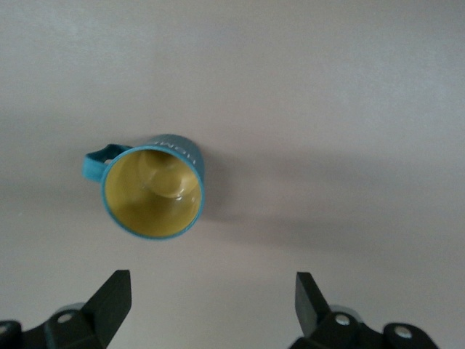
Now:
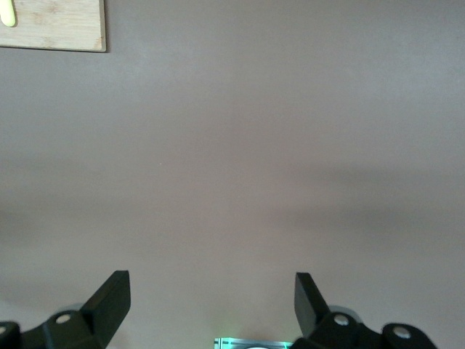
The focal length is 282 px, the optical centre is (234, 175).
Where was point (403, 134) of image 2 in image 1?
[409, 203]
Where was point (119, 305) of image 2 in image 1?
on the gripper
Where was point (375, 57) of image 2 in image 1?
[386, 83]
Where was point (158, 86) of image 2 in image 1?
[11, 84]
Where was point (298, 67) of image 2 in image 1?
[261, 81]
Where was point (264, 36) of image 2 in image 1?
[208, 21]
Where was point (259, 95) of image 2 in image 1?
[191, 121]
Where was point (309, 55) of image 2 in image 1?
[280, 64]
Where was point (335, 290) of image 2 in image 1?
out of view
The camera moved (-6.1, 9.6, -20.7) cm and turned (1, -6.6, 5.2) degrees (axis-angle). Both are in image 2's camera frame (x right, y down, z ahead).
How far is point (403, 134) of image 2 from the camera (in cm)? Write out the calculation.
Match in image 1: (409, 203)
Lens distortion: small
Corrected for the turn = (409, 203) rotated by (-1, 6.6, -5.2) degrees = (460, 192)
Parallax in y = 192 - 134 = 58 px
Pixels from centre = 192 - 175 = 17 px
Depth = (focal length × move down - pixels from centre × move ahead) / parallax = (282 × 9.6 - 17 × (-20.7)) / 58 = (2707.2 - (-351.9)) / 58 = 3059.1 / 58 = 52.7 cm
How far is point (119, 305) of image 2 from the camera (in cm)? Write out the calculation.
Match in image 1: it moves with the camera, so can't triangulate
Estimated depth ≈ 13.6 cm
